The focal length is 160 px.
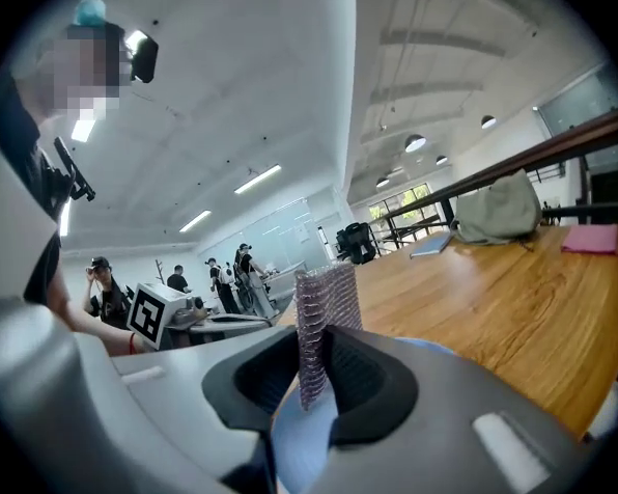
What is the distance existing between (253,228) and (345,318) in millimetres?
4680

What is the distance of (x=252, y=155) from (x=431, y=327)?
174.34 inches

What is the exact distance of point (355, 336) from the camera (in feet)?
0.261

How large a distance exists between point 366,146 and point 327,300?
5434 millimetres

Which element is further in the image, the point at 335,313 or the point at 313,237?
the point at 313,237

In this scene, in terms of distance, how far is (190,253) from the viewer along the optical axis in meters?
4.835

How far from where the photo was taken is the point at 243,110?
2.227 metres

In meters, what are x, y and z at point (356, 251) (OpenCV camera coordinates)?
(0.847, 0.083, 2.731)

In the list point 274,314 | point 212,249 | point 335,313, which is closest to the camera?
point 335,313

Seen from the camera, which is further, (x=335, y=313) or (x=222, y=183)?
(x=222, y=183)

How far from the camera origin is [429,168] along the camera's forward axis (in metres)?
4.677

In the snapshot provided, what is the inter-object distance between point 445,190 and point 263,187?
434.5cm

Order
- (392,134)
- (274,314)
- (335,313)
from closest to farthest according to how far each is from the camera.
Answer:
(335,313) → (274,314) → (392,134)

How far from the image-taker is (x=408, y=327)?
0.847ft

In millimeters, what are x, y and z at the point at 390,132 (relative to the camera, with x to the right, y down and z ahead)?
(2360, -3361, 3666)

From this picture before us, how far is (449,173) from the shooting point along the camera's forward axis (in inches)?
177.18

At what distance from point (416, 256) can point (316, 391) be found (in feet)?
2.282

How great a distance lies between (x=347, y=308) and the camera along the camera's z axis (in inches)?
4.33

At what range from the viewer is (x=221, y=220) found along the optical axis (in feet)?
15.083

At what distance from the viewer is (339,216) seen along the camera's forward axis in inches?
169.94

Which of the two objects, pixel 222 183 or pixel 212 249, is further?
pixel 212 249

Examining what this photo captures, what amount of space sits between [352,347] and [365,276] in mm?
663

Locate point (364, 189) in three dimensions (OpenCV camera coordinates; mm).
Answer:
(2058, -2151, 5446)
